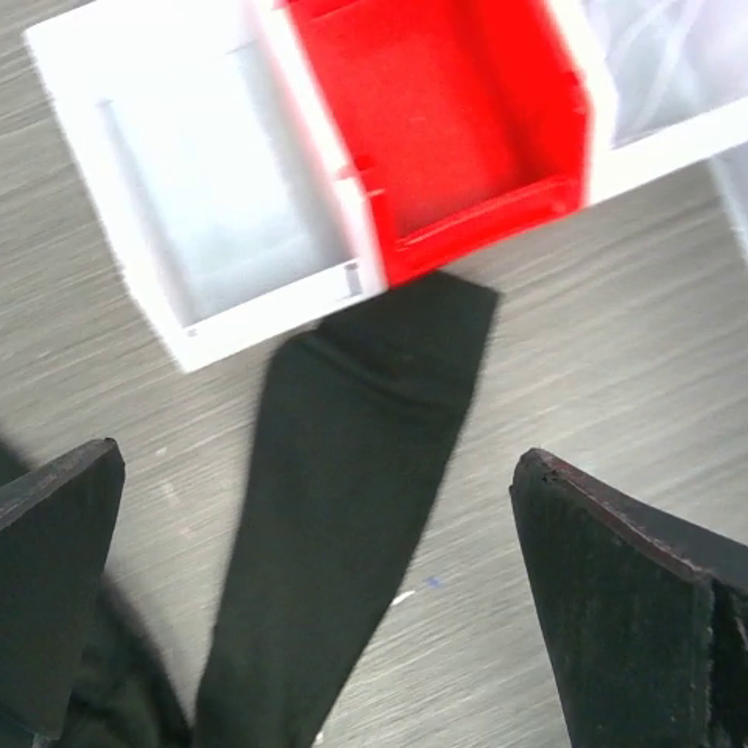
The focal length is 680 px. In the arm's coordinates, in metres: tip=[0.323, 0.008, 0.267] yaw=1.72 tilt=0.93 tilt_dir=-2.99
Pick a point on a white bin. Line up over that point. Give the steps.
White bin: pixel (203, 204)
Where the gripper would land: (323, 435)
Error right in the image ≈ -0.071 m
Error up in the image ≈ 0.137 m
Image right, in the arm's axes = (cos(yaw), sin(yaw)) = (cos(1.72), sin(1.72)) = (-0.149, 0.989)
Image up, in the arm's axes = (-sin(yaw), cos(yaw)) = (-0.989, -0.149)
Move = error right * image right + error up * image up = -0.071 * (-0.149, 0.989) + 0.137 * (-0.989, -0.149) = (-0.125, -0.091) m
Goal = tip + move = (0.323, 0.008) + (-0.125, -0.091) = (0.198, -0.083) m
Length of the move = sqrt((-0.125)^2 + (-0.091)^2) = 0.155 m
Lined up before moving (within 0.02 m)? 0.155 >= 0.02, so no
